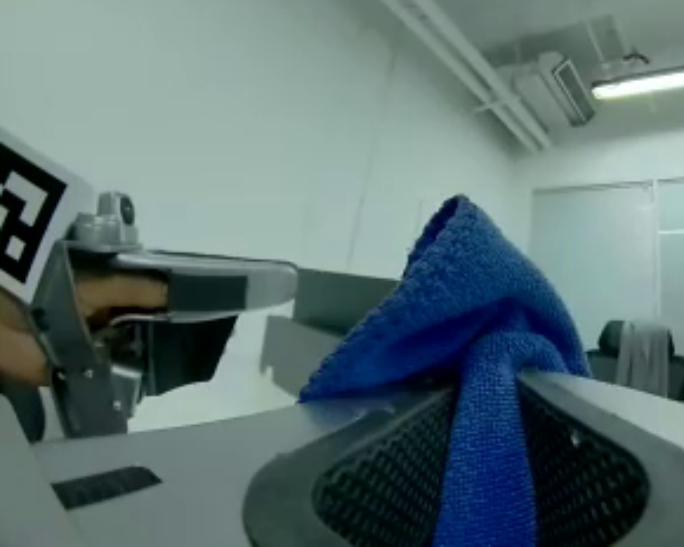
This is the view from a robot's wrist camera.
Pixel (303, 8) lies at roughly 172.5 centimeters from the camera.
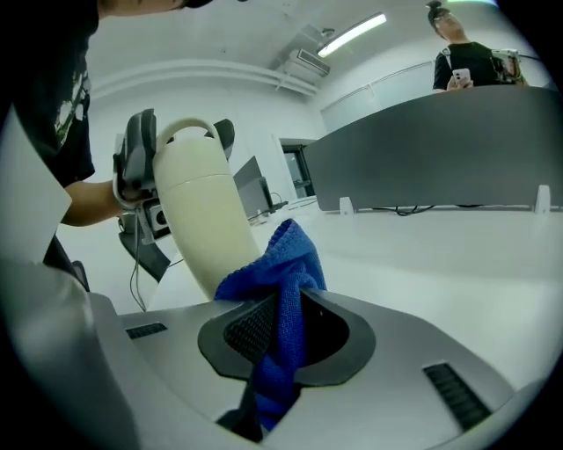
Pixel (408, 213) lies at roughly 25.2 centimeters from the camera.
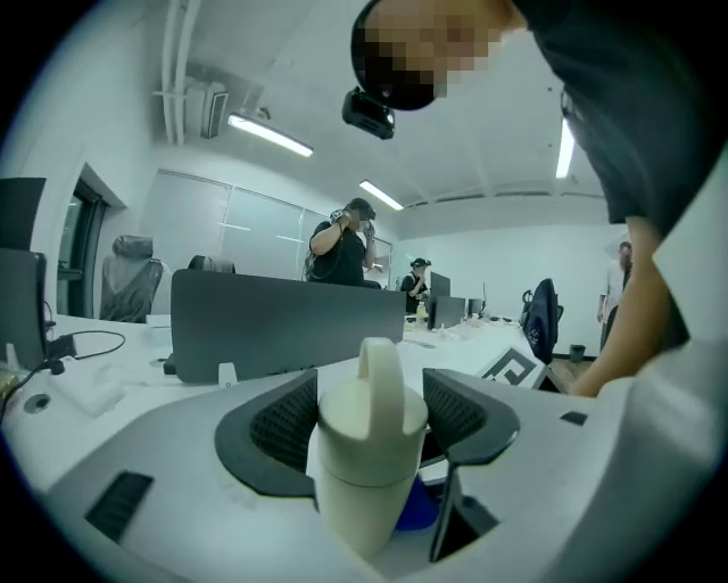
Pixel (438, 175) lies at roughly 303.3 centimeters from the camera.
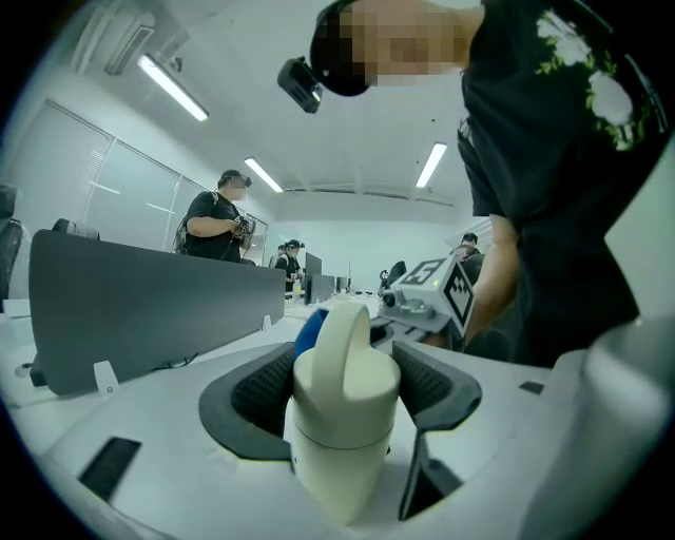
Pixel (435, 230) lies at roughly 378.0 centimeters from the camera.
